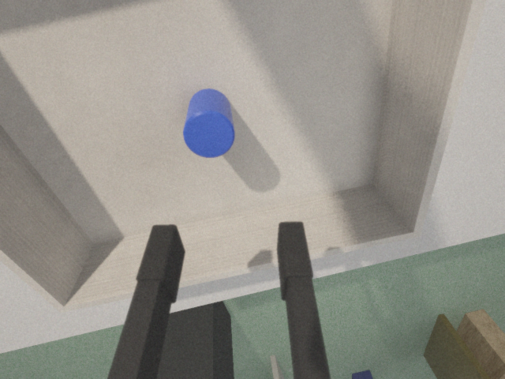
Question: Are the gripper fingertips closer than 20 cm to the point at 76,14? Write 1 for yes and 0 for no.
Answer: 1

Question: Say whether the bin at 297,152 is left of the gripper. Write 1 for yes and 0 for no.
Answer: 0

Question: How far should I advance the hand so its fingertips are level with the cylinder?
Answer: 6.3 cm

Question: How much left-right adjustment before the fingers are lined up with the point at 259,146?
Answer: Right by 1.7 cm

